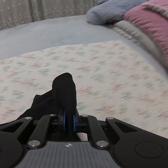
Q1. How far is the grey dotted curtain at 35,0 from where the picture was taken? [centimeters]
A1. 151.8 cm

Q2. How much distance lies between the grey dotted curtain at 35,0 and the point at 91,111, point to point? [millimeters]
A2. 2152 mm

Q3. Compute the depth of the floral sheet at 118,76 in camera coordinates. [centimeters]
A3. 42.6 cm

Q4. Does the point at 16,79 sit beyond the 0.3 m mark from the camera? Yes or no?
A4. yes

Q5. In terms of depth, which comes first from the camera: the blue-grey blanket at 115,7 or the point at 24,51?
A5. the point at 24,51

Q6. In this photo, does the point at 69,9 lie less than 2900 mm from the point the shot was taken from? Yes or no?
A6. yes

